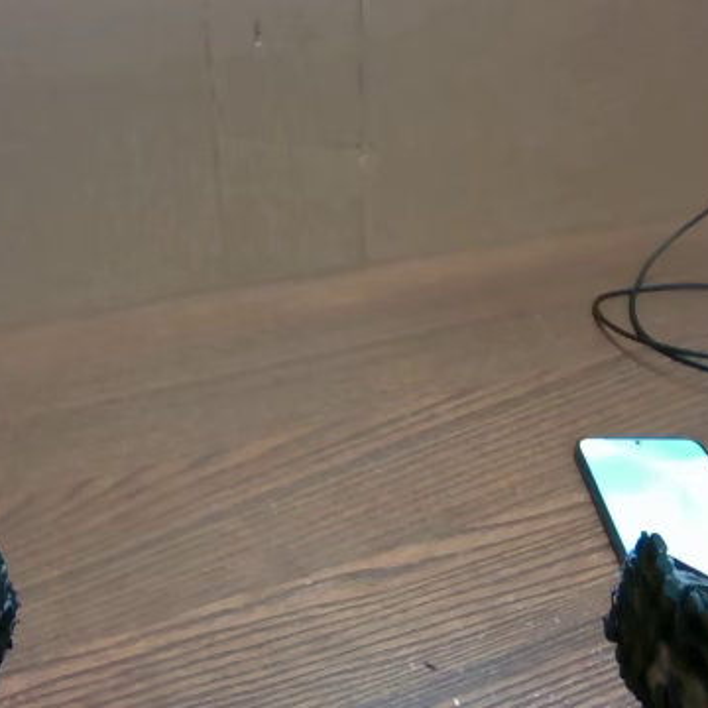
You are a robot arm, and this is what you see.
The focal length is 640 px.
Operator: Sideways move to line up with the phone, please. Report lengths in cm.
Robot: 18.5 right
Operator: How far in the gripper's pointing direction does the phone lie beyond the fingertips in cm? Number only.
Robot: 21.0
